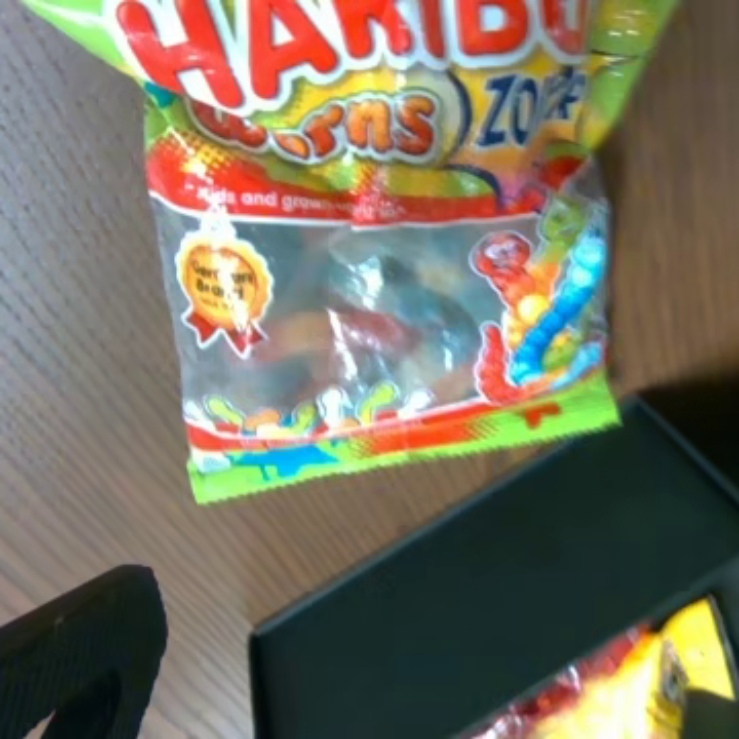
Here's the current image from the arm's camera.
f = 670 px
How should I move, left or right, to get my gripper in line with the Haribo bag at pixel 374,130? Left.
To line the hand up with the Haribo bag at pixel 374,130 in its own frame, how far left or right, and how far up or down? Left 0.8 in and up 2.2 in.
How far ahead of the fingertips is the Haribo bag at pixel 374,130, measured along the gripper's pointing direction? Approx. 3.3 in.
